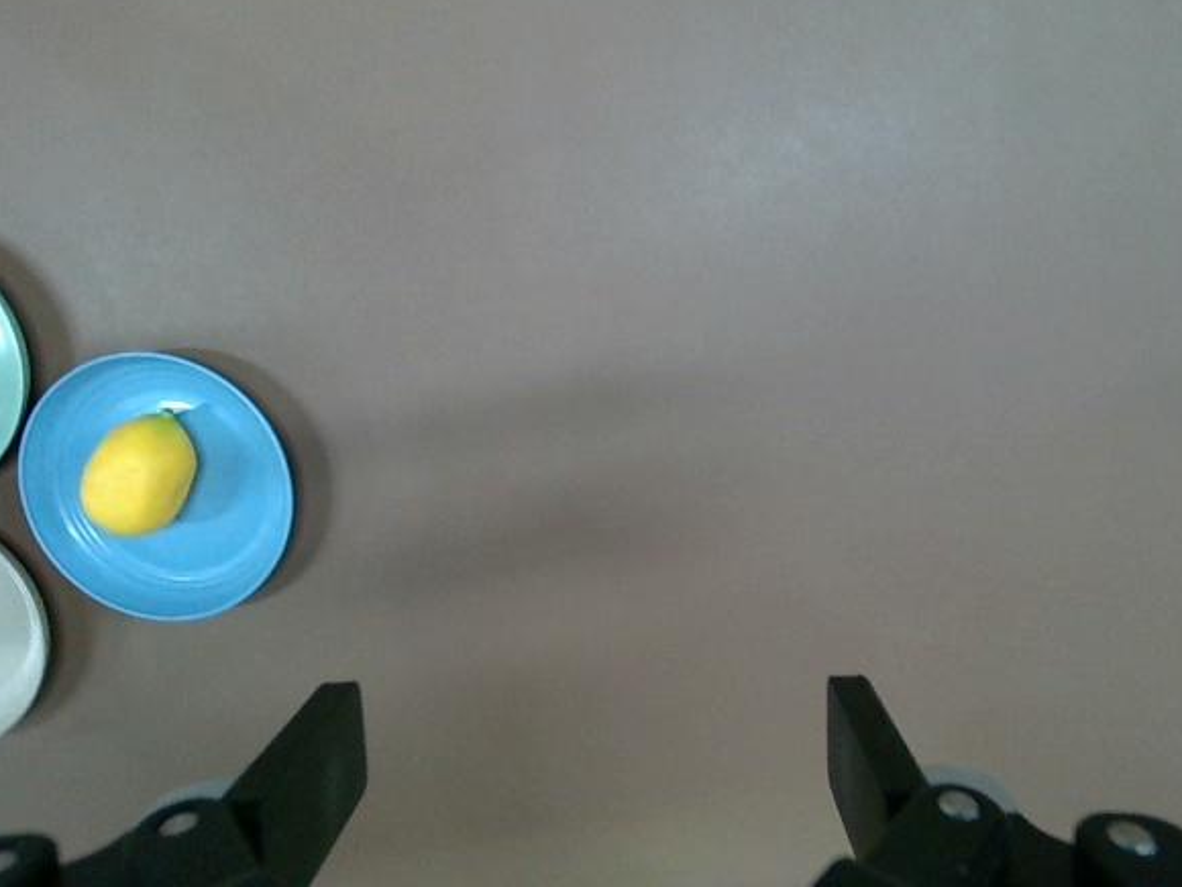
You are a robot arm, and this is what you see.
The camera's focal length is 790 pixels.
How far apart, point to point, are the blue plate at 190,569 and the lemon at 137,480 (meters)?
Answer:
0.093 meters
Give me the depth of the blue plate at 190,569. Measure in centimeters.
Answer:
57.2 centimeters
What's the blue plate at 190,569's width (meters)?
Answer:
0.189 meters
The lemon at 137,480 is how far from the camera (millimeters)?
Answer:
513 millimeters
